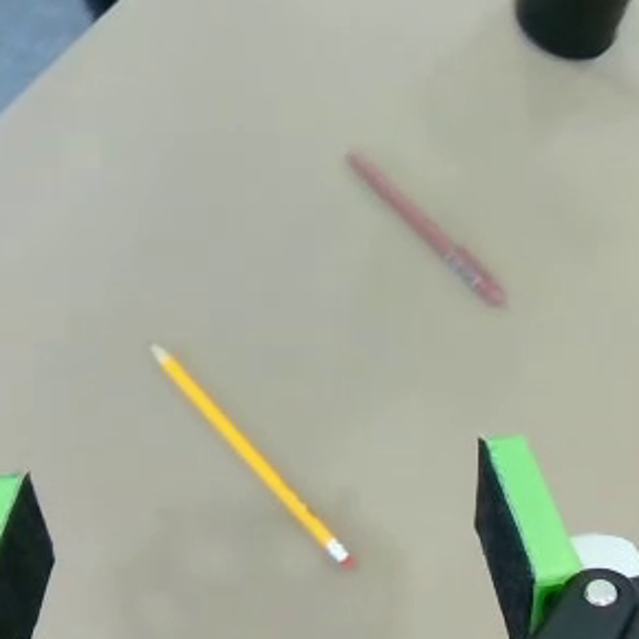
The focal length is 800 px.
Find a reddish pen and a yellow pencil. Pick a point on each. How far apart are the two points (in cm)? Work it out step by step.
Reddish pen: pixel (461, 261), depth ~ 50.4 cm
Yellow pencil: pixel (172, 369), depth ~ 49.7 cm
Gap in the image plane ~ 19.7 cm
Depth gap = 50.4 - 49.7 = 0.7 cm
Distance = sqrt(gap in the image plane**2 + depth gap**2) = sqrt(19.7**2 + 0.7**2) = 19.7 cm
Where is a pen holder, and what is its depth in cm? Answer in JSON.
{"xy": [569, 18], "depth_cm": 50.3}
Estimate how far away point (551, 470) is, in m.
0.457
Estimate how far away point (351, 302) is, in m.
0.505
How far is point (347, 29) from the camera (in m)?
0.572
